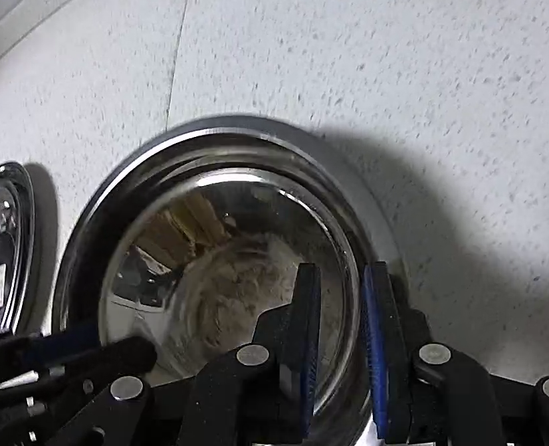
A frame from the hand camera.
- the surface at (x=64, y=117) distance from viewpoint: 35.0 centimeters.
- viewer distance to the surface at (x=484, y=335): 15.2 centimeters.
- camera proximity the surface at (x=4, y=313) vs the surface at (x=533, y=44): The surface at (x=533, y=44).
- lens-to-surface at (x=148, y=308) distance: 18.8 centimeters.
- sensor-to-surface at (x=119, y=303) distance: 18.8 centimeters.
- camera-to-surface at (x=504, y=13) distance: 18.4 centimeters.
